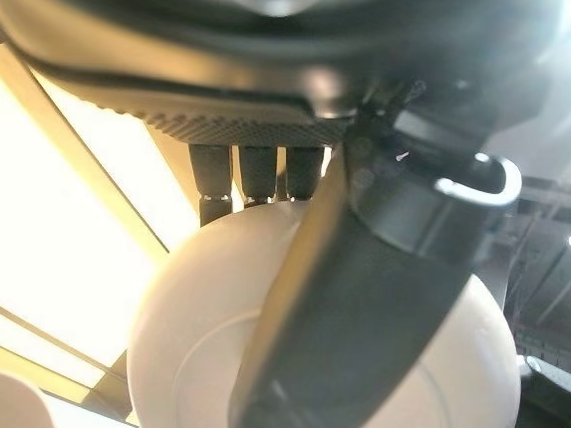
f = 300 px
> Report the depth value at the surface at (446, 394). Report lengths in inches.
3.8 in.
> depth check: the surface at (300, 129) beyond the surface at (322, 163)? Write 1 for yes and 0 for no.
0
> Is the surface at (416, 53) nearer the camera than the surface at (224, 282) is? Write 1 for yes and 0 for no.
1
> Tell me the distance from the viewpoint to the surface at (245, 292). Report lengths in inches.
3.4 in.
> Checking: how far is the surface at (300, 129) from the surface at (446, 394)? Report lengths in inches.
3.8 in.
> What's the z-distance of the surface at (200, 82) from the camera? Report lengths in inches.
2.2 in.
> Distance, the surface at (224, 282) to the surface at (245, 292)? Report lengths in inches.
0.3 in.
